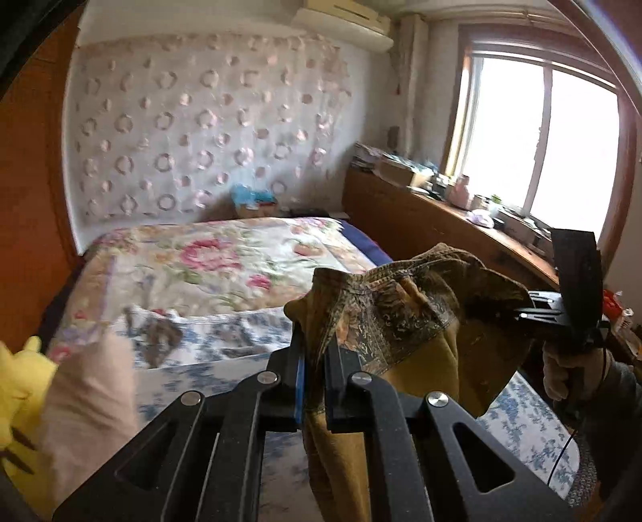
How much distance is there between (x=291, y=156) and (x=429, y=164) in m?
1.11

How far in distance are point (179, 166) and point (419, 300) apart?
184.9cm

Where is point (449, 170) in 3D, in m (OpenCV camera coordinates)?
(1.071, -0.797, 1.652)

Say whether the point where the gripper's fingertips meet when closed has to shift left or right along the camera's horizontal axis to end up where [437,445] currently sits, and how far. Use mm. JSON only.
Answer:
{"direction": "right", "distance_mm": 33}

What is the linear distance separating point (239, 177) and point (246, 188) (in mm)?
106

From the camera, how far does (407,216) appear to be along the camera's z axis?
161.0 cm

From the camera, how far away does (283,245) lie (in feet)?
3.68

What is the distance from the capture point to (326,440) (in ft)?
0.32

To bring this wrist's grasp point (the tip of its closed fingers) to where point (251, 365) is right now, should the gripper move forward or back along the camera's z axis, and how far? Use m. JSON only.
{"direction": "forward", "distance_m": 0.151}

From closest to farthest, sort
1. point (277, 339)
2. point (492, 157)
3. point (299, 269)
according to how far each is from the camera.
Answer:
point (277, 339) < point (299, 269) < point (492, 157)

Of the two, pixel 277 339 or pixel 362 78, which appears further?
pixel 362 78

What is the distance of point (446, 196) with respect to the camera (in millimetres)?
1575

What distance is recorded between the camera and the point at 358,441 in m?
0.10

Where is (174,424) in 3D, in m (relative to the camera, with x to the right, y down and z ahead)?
(-0.039, 0.043, 0.052)

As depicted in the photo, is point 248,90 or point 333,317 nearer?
point 333,317

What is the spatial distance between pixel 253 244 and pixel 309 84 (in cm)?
139.1

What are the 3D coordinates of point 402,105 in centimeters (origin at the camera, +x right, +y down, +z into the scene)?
(74.9, -141.8, 168.7)

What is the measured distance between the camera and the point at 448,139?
153.4 centimetres

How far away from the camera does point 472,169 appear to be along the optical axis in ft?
5.00

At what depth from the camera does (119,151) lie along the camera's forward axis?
1180 millimetres

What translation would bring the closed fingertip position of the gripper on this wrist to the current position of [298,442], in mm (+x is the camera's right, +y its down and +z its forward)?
(-16, 135, 74)

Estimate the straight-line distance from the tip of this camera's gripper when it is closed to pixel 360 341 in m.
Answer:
0.03

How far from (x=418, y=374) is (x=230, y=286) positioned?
76.9 cm

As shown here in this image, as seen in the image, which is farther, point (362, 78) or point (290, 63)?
point (362, 78)

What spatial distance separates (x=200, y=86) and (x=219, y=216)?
102.7 centimetres

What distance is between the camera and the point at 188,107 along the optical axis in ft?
4.14

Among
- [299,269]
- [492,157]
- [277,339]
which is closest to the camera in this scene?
[277,339]
